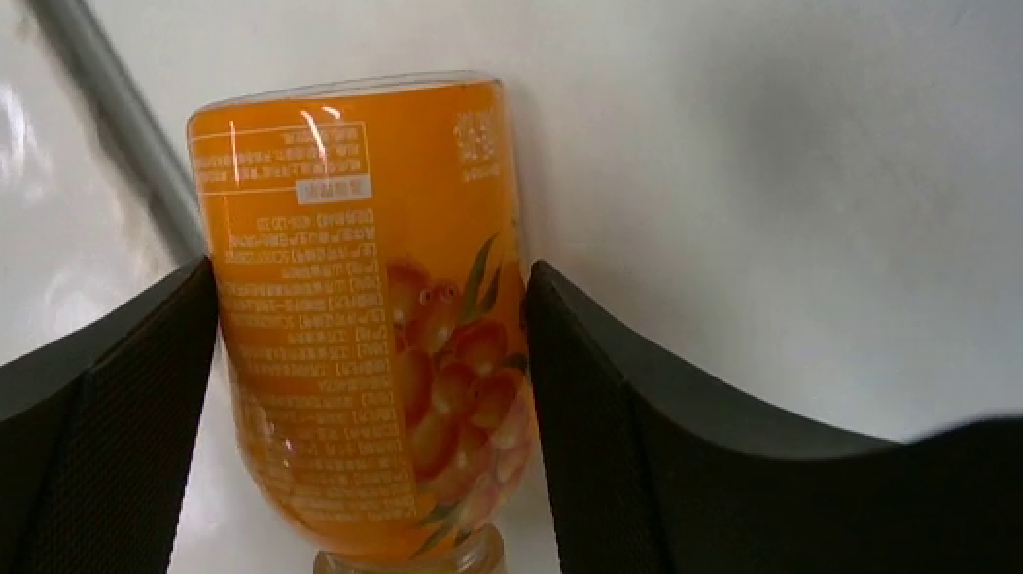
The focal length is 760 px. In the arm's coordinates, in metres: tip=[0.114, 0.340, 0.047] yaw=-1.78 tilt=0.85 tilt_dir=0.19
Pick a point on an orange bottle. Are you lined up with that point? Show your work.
Orange bottle: pixel (356, 201)
Going straight down, the gripper lands at: (374, 277)
Offset right in the picture ≈ 0.008 m, after correcting for the viewing angle (in raw pixels, the point is left of the landing spot)
Offset up in the picture ≈ 0.019 m
Picture right, in the arm's axes = (cos(yaw), sin(yaw)) = (cos(-1.78), sin(-1.78)) = (-0.208, -0.978)
Picture up, in the arm's axes = (-sin(yaw), cos(yaw)) = (0.978, -0.208)
Move = offset right · picture right + offset up · picture up = 0.008 · (-0.208, -0.978) + 0.019 · (0.978, -0.208) = (0.017, -0.012) m
New position = tip + move = (0.114, 0.340) + (0.017, -0.012) = (0.131, 0.328) m
Distance to move = √(0.017² + (-0.012)²) = 0.021 m
Lined up (within 0.02 m)? 0.021 ≥ 0.02, so no
